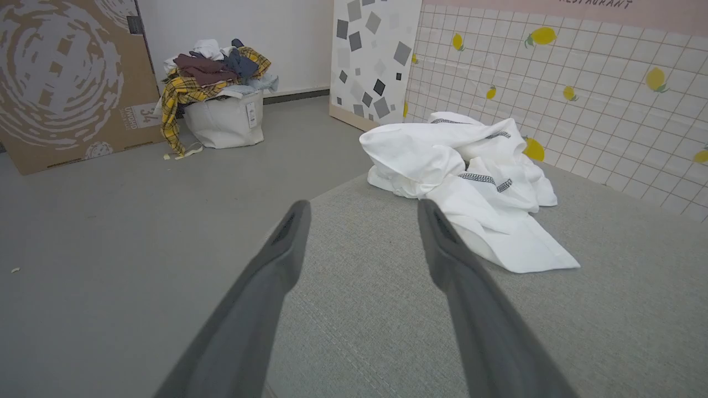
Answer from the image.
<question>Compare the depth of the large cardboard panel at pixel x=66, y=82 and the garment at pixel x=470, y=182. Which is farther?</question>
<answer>The large cardboard panel.</answer>
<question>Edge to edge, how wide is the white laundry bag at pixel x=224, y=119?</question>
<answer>About 33.2 centimeters.</answer>
